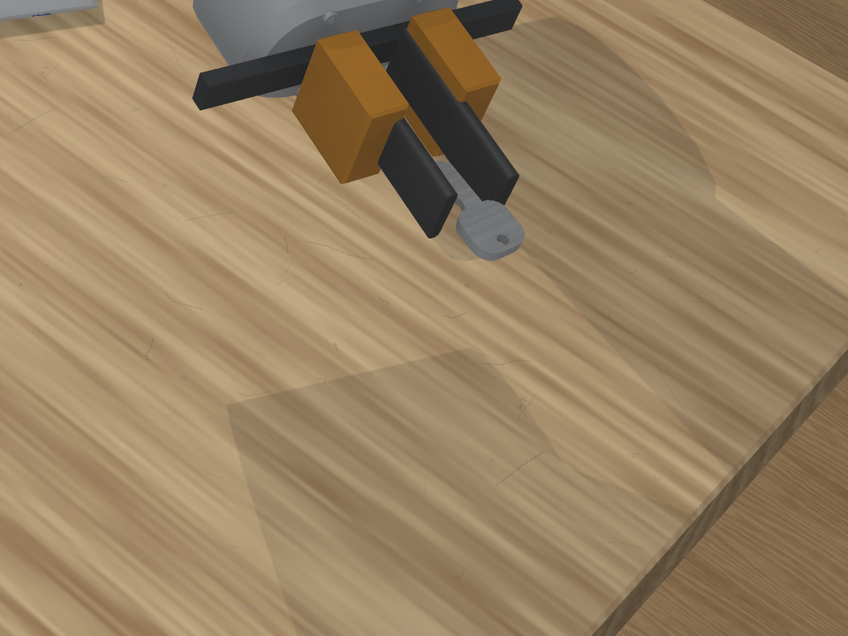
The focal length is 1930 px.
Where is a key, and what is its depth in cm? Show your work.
Location: (483, 221)
Endpoints: (444, 175), (510, 254)
Apparent span = √((510 − 444)² + (254 − 175)²) = 103 px
True span ≈ 3.3 cm
Depth = focal length × true span / apparent span = 1930 × 3.3 / 103 = 61.8 cm
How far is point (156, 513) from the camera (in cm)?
71.2
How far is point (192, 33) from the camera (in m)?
0.858
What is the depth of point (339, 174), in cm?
60.0
